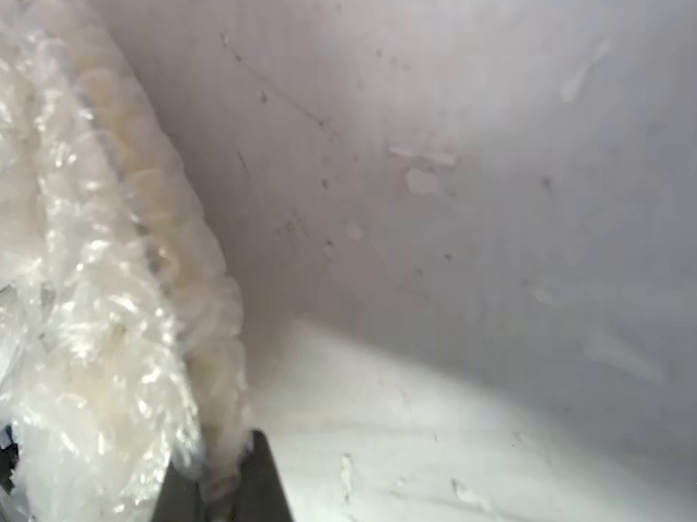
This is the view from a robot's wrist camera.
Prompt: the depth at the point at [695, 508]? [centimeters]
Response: about 9.6 centimeters

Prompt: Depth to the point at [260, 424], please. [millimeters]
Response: about 161 millimeters

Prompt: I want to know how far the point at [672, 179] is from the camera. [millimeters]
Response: about 74 millimeters

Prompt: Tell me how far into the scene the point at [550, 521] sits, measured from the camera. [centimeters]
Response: about 11.3 centimeters

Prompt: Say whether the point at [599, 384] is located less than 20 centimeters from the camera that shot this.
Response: yes

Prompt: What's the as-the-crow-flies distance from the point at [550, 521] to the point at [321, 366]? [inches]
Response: about 2.0 inches

